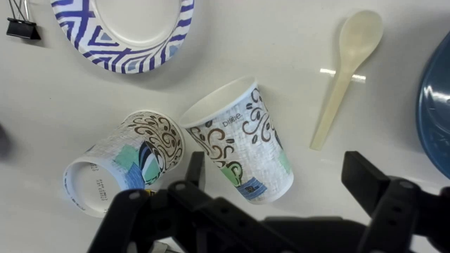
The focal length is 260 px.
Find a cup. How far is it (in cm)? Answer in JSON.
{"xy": [227, 123], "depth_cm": 22.5}
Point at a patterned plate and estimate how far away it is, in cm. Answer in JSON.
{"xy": [124, 58], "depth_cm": 27.1}
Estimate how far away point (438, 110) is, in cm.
24.6
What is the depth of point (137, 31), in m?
0.282
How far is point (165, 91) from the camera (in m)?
0.302
